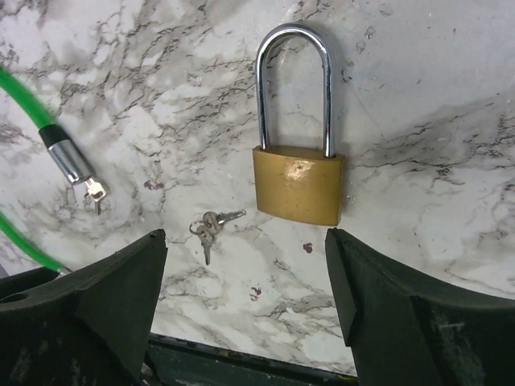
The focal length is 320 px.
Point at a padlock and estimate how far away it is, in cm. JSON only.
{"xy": [299, 180], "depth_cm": 18.9}
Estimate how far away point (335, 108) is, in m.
0.174
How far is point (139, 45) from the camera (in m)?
0.216
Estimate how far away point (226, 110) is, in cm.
20.9
